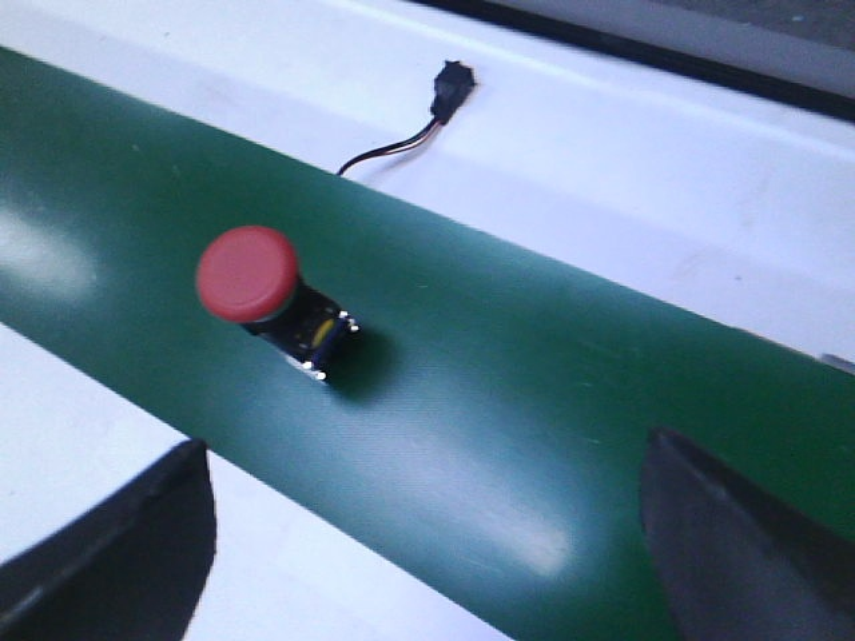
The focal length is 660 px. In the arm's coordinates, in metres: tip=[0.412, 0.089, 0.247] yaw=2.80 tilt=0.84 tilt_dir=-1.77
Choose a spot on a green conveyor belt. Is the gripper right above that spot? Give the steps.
Green conveyor belt: at (473, 444)
Going straight down, the gripper lands at: (507, 569)
Gap right in the image ≈ -0.009 m
Gap up in the image ≈ 0.048 m
Image right, in the arm's axes = (cos(yaw), sin(yaw)) = (cos(2.80), sin(2.80)) = (-0.942, 0.335)
Image up, in the arm's axes = (-sin(yaw), cos(yaw)) = (-0.335, -0.942)
Move = gap right × image right + gap up × image up = -0.009 × (-0.942, 0.335) + 0.048 × (-0.335, -0.942) = (-0.008, -0.048) m
New position = tip + move = (0.412, 0.089) + (-0.008, -0.048) = (0.404, 0.041) m
Length of the move = √((-0.008)² + (-0.048)²) = 0.049 m
Lined up (within 0.02 m)? 0.049 ≥ 0.02, so no
